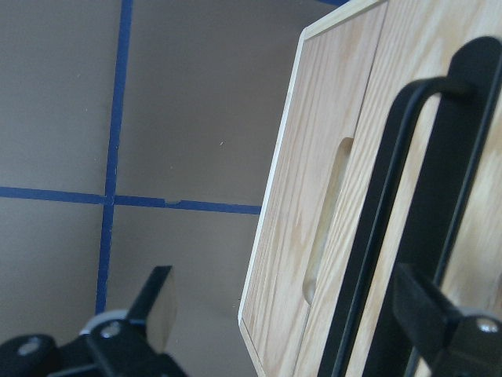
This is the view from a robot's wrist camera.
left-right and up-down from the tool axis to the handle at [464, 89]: right: 2.9 inches / up: 3.1 inches
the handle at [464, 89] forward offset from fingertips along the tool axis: 0.3 inches
